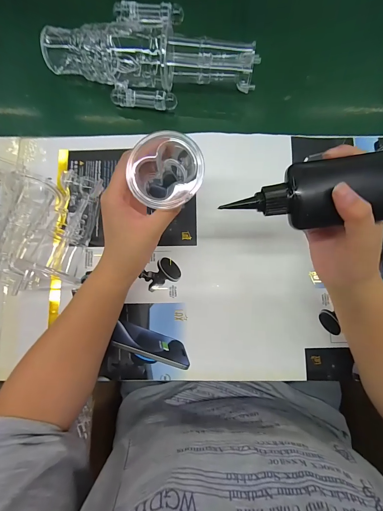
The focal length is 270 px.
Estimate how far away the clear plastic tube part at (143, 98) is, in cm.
39.2
